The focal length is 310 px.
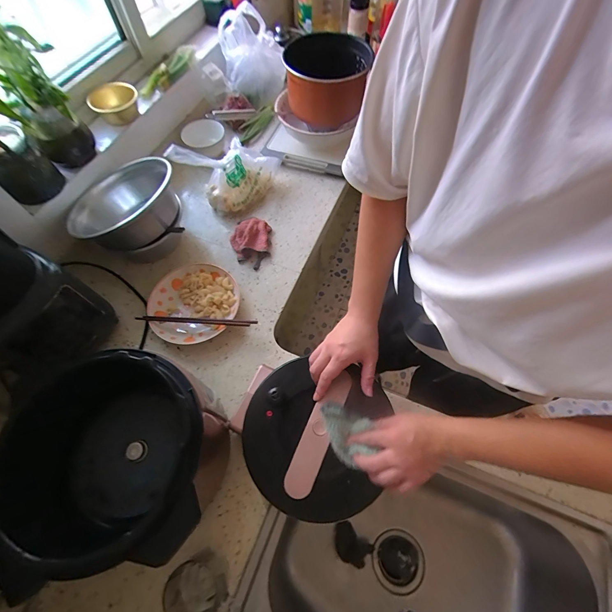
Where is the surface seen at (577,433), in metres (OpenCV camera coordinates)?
(0.299, 0.140, 0.345)

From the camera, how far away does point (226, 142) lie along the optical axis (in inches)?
35.91

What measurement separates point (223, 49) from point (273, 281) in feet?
2.319

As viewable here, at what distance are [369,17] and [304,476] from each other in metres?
1.338

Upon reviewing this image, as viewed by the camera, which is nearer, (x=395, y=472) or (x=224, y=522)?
(x=395, y=472)

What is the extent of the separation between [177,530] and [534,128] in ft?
1.720

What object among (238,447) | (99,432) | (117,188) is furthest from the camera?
(117,188)

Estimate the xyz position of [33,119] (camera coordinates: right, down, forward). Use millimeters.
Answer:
(-518, -354, 597)

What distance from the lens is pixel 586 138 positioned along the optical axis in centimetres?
19.5

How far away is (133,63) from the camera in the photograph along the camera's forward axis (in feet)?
2.665

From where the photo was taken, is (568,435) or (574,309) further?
(568,435)

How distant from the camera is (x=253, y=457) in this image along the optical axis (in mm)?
520

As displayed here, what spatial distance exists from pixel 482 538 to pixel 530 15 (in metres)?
0.835

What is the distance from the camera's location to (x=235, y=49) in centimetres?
86.9

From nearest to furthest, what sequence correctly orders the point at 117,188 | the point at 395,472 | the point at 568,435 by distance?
the point at 568,435 < the point at 395,472 < the point at 117,188

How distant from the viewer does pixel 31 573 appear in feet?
1.111

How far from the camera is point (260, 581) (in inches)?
19.72

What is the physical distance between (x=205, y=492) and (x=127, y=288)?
0.478 metres

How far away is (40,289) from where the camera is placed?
51.6 centimetres

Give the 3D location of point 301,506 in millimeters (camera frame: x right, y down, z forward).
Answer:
(-7, 304, 476)

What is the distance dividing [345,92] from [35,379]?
879mm

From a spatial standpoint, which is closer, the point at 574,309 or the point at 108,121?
the point at 574,309

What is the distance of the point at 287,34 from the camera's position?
3.558ft
